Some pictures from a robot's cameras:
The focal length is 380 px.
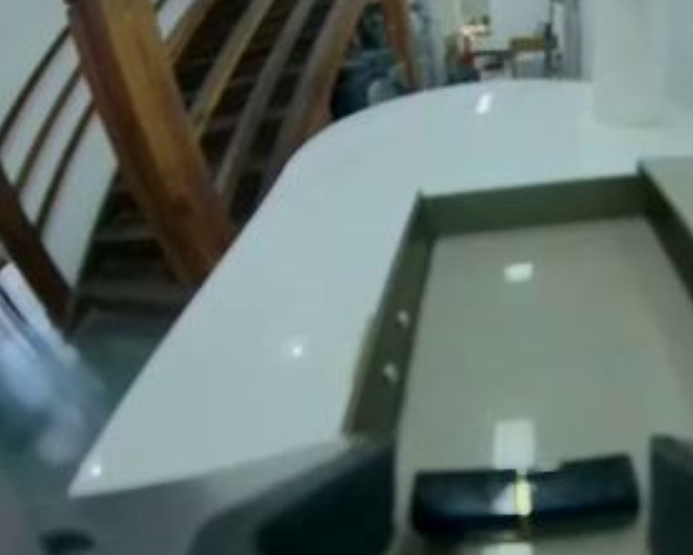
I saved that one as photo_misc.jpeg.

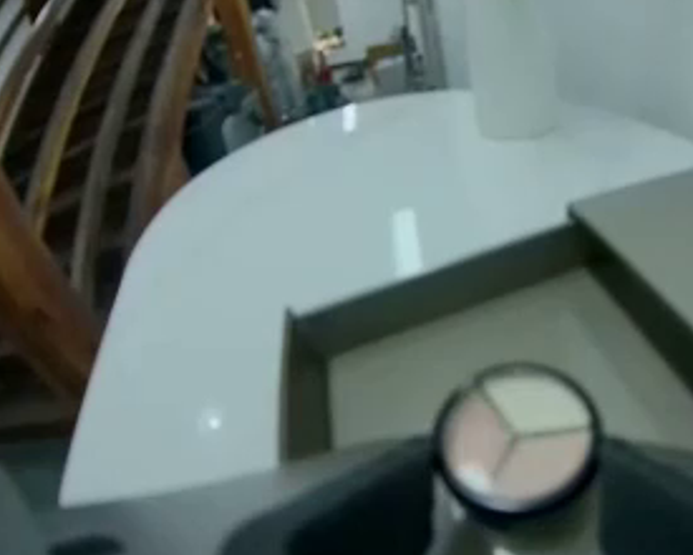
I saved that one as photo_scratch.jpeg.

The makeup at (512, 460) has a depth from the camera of 98 mm.
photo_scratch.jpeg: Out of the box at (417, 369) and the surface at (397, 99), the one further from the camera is the surface at (397, 99).
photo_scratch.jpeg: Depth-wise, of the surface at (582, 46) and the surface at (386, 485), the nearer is the surface at (386, 485).
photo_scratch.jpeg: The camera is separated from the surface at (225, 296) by 300 mm.
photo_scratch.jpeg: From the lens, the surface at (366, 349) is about 201 mm away.
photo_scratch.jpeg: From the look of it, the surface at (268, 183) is 459 mm from the camera.
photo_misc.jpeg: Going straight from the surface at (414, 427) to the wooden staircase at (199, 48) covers 2897 mm.
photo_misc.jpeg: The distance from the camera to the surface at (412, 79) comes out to 2608 mm.
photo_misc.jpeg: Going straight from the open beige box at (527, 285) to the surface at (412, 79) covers 2840 mm.
